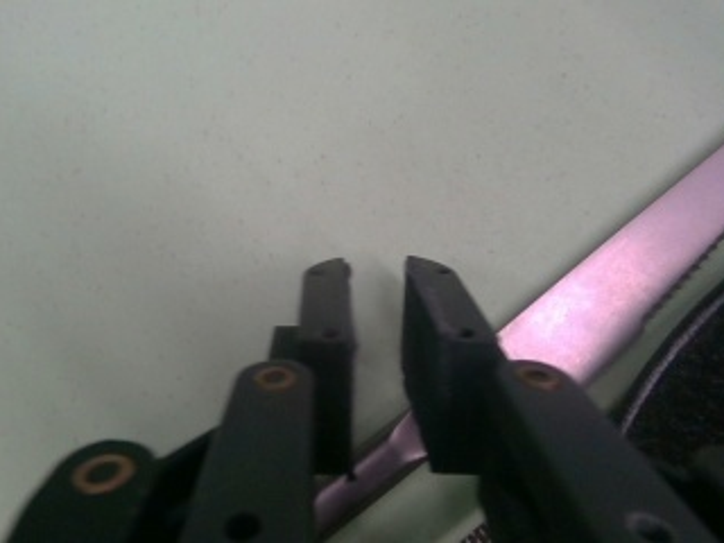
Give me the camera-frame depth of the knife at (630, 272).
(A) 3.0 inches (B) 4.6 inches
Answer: (B) 4.6 inches
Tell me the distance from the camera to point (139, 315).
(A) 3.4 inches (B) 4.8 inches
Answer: (B) 4.8 inches
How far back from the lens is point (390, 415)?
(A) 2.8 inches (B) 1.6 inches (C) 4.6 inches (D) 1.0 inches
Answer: (C) 4.6 inches
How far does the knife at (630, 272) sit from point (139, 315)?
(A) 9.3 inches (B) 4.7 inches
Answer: (B) 4.7 inches
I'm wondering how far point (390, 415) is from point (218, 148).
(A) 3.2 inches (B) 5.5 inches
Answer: (A) 3.2 inches
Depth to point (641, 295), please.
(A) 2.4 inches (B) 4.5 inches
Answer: (B) 4.5 inches
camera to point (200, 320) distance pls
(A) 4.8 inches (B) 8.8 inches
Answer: (A) 4.8 inches
